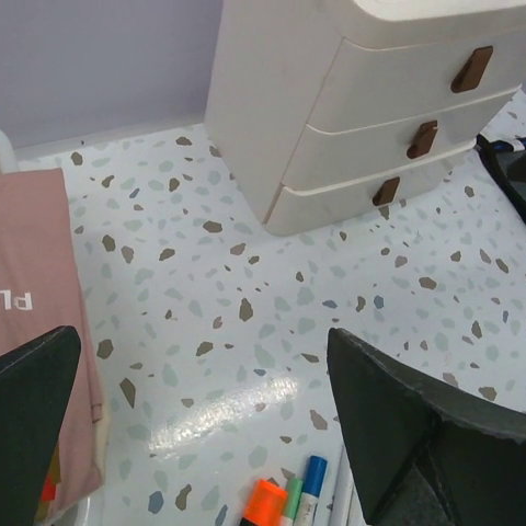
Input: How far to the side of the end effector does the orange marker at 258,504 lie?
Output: right 34 millimetres
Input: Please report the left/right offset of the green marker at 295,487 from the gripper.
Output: right 67 millimetres
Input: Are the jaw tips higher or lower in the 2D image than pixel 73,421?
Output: higher
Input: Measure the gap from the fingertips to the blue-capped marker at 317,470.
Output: 269 millimetres
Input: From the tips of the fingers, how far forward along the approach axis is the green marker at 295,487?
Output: 17 millimetres
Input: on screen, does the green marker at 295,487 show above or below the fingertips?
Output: below
